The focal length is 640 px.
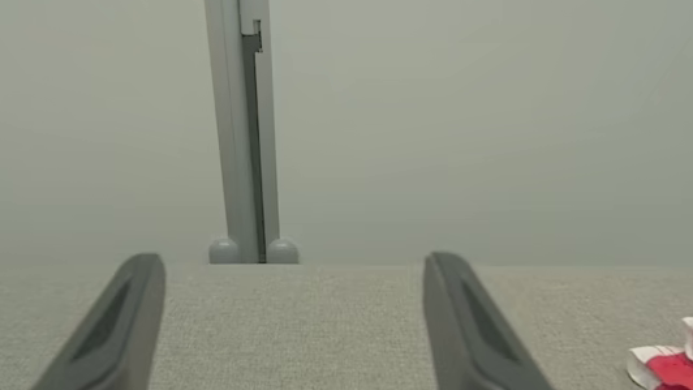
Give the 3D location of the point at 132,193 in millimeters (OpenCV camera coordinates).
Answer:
(-263, -2, 767)

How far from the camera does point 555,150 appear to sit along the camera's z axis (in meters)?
0.74

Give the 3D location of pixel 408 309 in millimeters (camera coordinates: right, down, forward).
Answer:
(37, 70, 395)

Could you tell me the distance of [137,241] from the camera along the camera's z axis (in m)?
0.79

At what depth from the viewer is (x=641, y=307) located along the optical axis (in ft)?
1.33

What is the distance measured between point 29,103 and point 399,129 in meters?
0.43

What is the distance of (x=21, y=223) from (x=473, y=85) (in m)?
0.57

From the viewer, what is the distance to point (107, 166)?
2.475ft

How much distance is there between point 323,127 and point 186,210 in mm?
198

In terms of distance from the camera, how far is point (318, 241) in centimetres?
79.0

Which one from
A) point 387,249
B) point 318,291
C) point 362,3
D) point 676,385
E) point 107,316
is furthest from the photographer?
point 387,249

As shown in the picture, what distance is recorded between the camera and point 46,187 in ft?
2.50

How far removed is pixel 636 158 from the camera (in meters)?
0.74

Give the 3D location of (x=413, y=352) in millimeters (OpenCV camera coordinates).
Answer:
(35, 84, 344)

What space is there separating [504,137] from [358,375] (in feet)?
1.56

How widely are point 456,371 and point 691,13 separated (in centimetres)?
71.5

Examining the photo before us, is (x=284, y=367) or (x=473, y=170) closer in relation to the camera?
(x=284, y=367)

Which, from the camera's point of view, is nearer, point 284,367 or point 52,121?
point 284,367

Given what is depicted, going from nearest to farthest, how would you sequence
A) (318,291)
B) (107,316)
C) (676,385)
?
(107,316), (676,385), (318,291)

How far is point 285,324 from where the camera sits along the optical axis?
1.225 feet

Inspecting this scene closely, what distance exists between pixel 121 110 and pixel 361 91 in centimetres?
27.7

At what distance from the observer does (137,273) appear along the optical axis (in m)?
0.09

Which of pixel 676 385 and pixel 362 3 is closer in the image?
pixel 676 385
